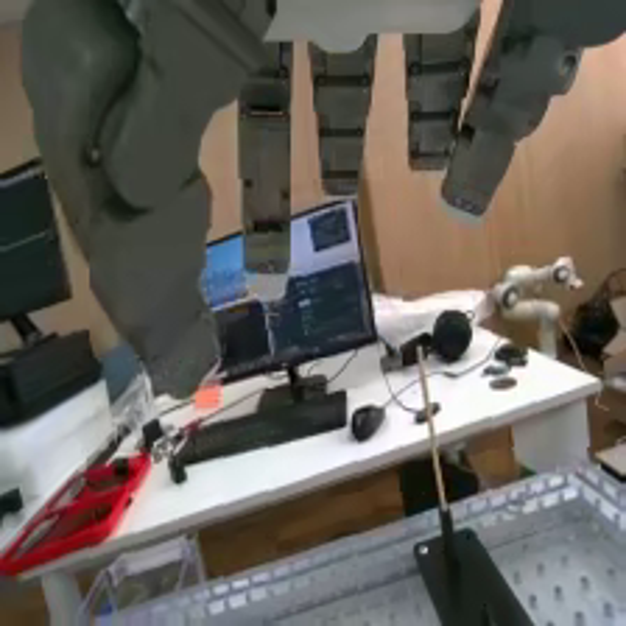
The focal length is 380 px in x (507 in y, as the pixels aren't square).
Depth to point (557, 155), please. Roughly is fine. Its depth is about 277 centimetres.
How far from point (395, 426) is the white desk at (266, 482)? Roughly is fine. It comes to 29 centimetres.
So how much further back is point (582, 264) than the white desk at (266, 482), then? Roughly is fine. The gap is 208 centimetres.
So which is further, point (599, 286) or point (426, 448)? Point (599, 286) sits farther back.
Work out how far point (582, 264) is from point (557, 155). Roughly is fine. roughly 65 centimetres
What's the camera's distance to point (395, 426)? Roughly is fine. I'd say 85 centimetres.
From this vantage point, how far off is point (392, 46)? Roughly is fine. Maybe 259 centimetres.
